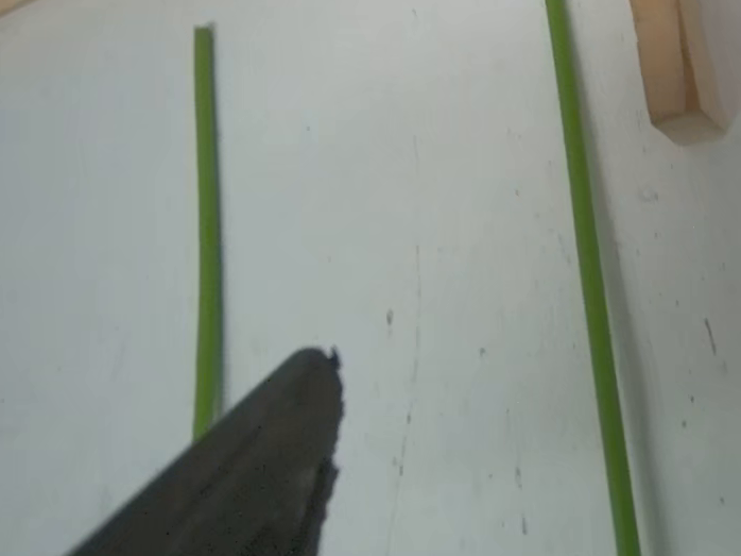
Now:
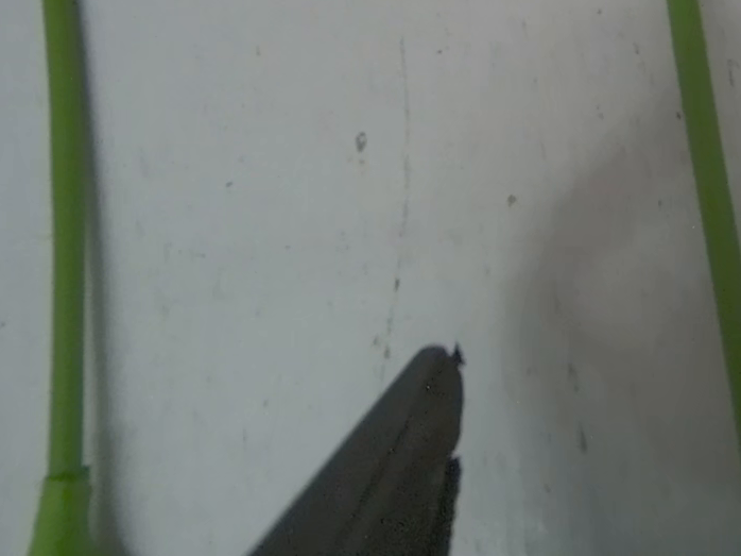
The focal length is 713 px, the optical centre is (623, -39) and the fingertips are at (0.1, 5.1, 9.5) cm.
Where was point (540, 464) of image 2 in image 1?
[496, 545]
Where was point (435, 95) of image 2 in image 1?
[437, 281]
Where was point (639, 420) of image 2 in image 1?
[560, 507]
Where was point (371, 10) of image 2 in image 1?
[399, 225]
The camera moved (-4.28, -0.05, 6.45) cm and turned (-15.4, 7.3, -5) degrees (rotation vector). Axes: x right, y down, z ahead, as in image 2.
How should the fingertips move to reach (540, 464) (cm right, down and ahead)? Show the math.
In image 1: (496, 545)
Lens distortion: small
Without the rotation = (496, 545) rotated by (15.4, -7.3, 5) degrees = (390, 275)
Shift in y = 275 - 464 = -189 px
Pixels from centre = 275 - (-39) = 314 px
Depth = (focal length * move down - pixels from centre * move ahead) / shift = (713 * (-0.05) - 314 * 6.45) / (-189) = (-35.65 - 2025.3) / (-189) = -2060.95 / (-189) = 10.9 cm
Right of the camera: about -1.3 cm
Down from the camera: about 7.2 cm
Offset = (right, down, depth) - fingertips = (-1.3, 7.2, 10.9) - (0.1, 5.1, 9.5) = (-1.4, 2.1, 1.4) cm
Would closing now pinch that exact spot? no
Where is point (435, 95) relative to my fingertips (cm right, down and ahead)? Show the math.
In image 1: (437, 281)
Lens distortion: small
Without the rotation = (437, 281) rotated by (15.4, -7.3, 5) degrees = (336, 59)
Shift in x = 336 - 435 = -99 px
Pixels from centre = 336 - 623 = -287 px
Depth = (focal length * move right - pixels from centre * move ahead) / shift = (713 * (-4.28) - (-287) * 6.45) / (-99) = (-3051.64 - (-1851.15)) / (-99) = -1200.49 / (-99) = 12.1 cm
Right of the camera: about -3.2 cm
Down from the camera: about 2.1 cm
Offset = (right, down, depth) - fingertips = (-3.2, 2.1, 12.1) - (0.1, 5.1, 9.5) = (-3.3, -3.0, 2.6) cm
Would closing now pinch that exact spot? no
